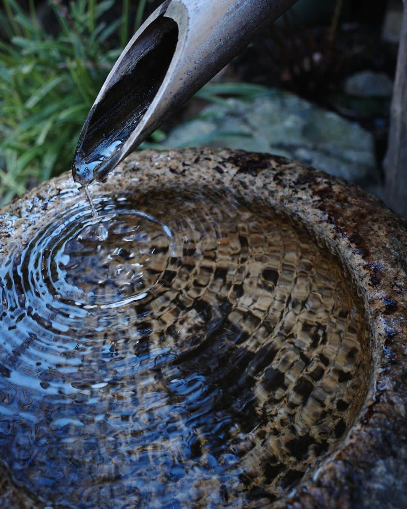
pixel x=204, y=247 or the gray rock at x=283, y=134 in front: Pixel x=204, y=247
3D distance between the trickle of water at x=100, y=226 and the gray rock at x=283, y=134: 58 cm
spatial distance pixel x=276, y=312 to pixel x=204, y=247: 9 cm
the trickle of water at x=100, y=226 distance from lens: 69 cm
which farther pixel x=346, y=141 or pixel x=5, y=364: Pixel x=346, y=141
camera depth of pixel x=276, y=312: 63 cm
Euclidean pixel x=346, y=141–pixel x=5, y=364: 75 cm
